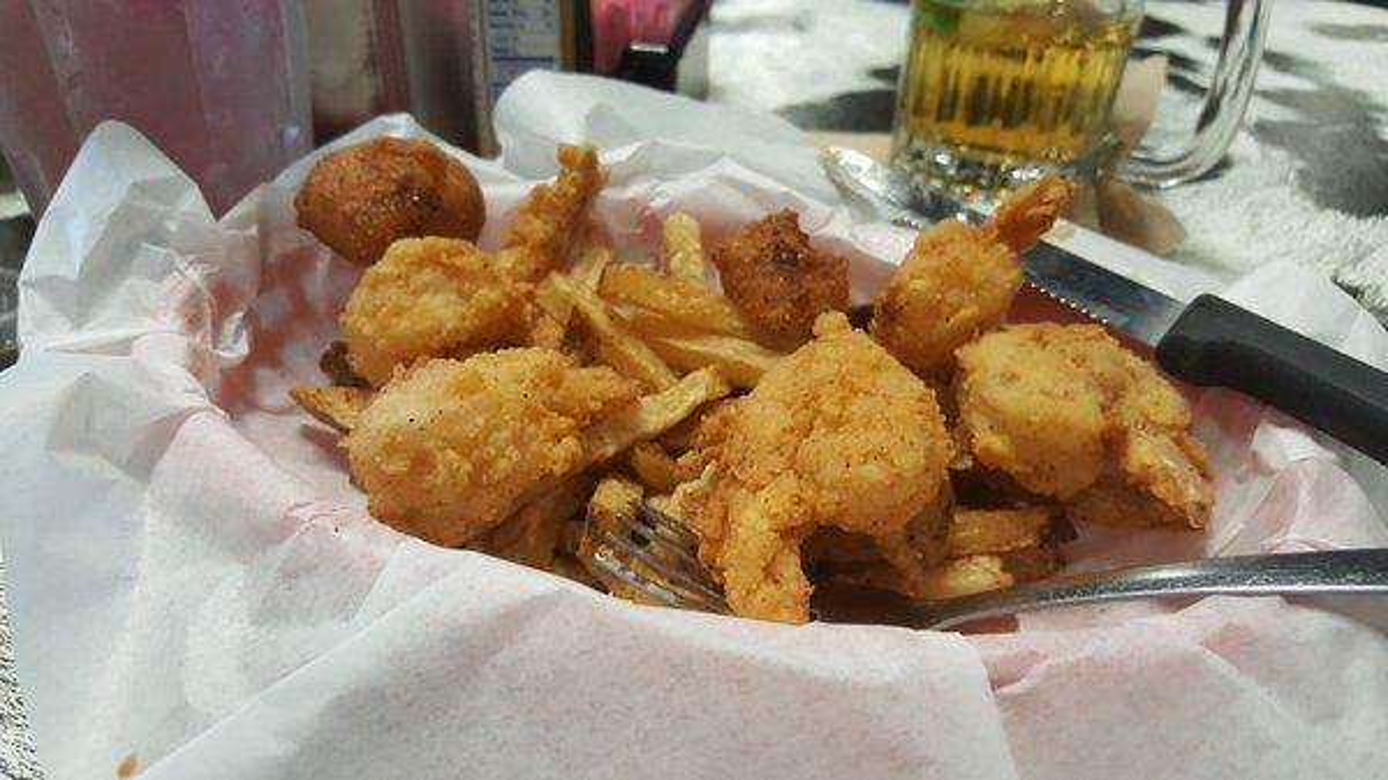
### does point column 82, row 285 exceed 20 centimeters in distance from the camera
Yes

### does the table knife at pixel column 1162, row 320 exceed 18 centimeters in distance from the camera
Yes

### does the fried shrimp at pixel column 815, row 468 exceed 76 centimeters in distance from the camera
No

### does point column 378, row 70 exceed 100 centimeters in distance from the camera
No

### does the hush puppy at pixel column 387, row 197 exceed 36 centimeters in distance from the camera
Yes

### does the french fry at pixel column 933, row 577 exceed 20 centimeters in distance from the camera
Yes

